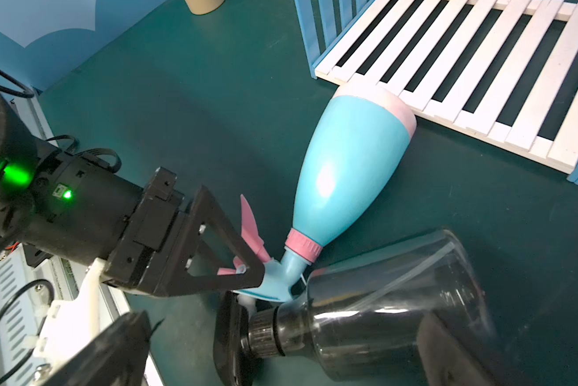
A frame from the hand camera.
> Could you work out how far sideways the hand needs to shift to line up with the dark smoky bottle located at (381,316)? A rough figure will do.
right by 6 centimeters
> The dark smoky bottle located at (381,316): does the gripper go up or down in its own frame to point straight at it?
down
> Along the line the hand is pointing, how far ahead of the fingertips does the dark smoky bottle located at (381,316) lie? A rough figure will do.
6 centimeters
